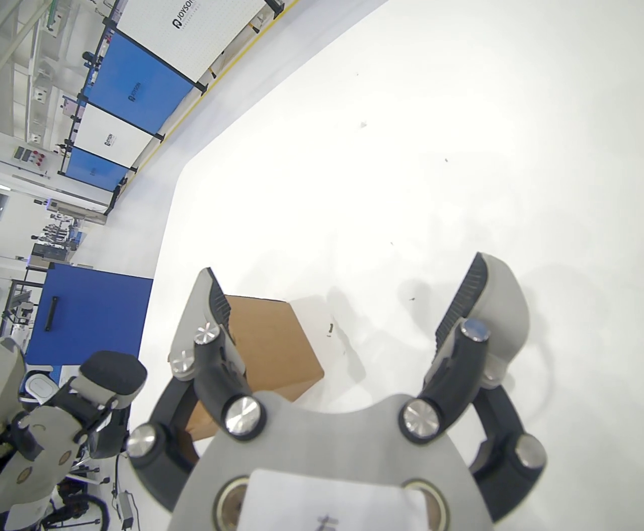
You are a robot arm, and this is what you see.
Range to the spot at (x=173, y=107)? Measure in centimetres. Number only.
334.9
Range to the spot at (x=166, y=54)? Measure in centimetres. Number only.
260.5
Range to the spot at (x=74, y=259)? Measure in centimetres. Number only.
423.4
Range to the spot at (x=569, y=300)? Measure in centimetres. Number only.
12.7
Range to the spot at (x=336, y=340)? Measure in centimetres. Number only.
20.6
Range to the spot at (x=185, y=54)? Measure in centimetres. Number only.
265.7
